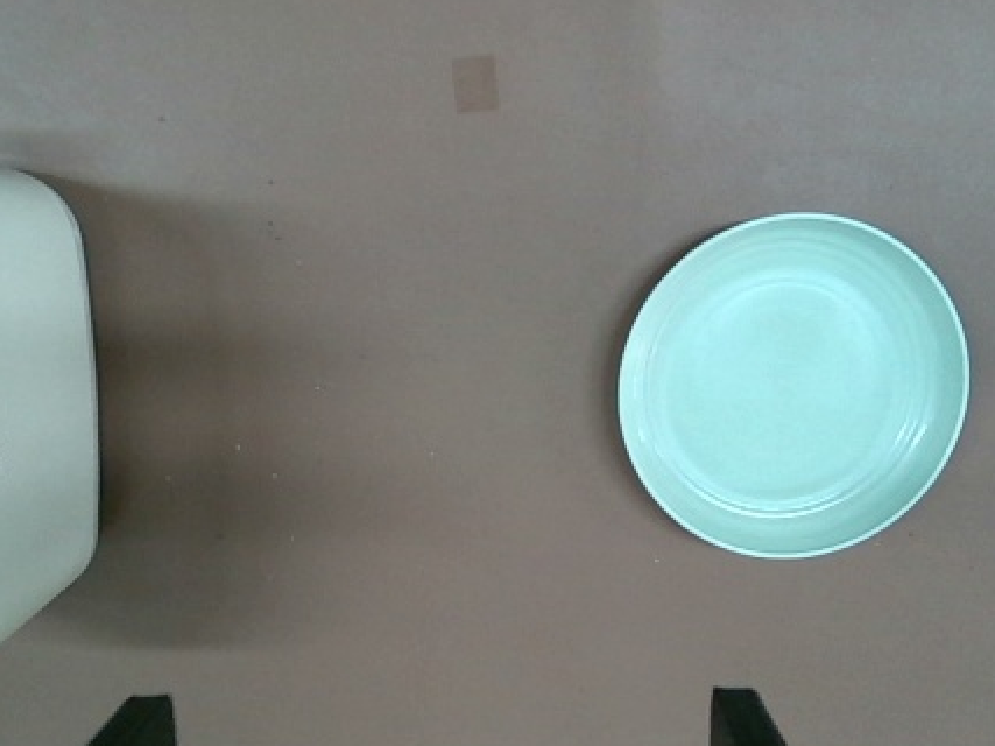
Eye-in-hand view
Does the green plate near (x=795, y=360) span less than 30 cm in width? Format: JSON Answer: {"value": true}
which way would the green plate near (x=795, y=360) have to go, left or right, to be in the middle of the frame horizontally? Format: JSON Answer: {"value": "left"}
